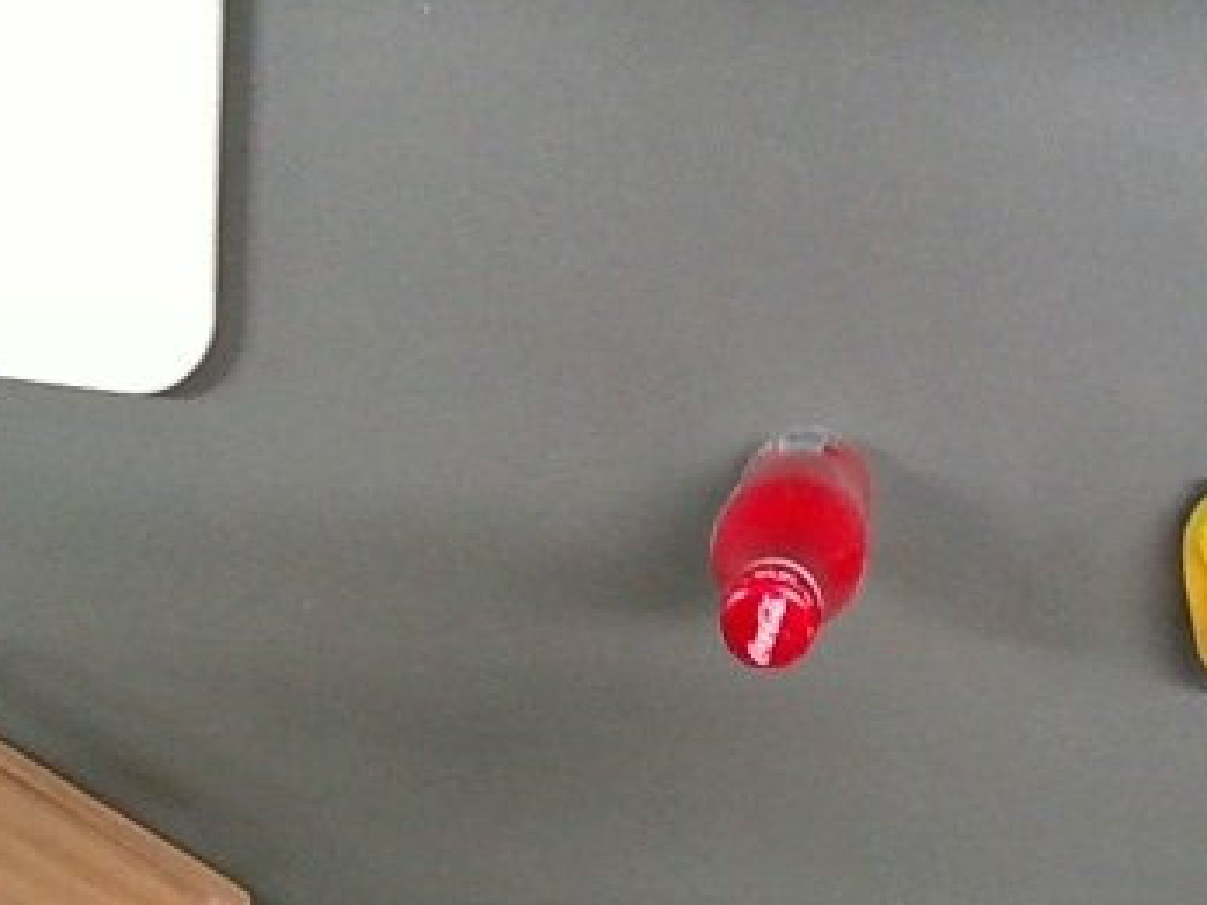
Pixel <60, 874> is 2.1 inches above the work surface.
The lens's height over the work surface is 21.3 inches.
